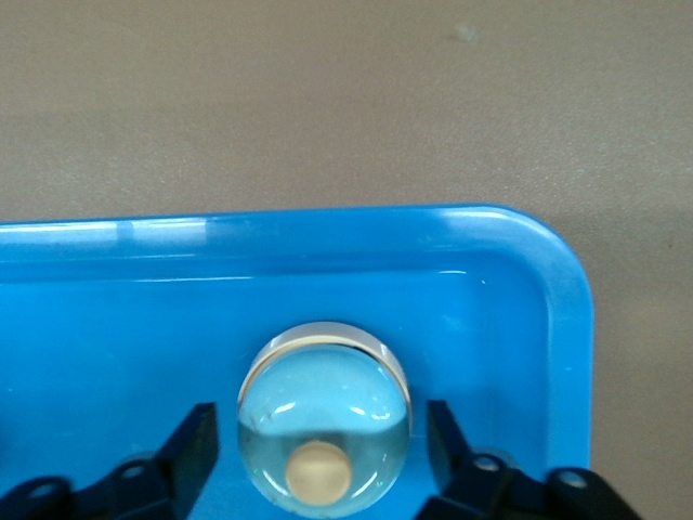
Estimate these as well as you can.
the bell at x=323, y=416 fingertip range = 4 cm
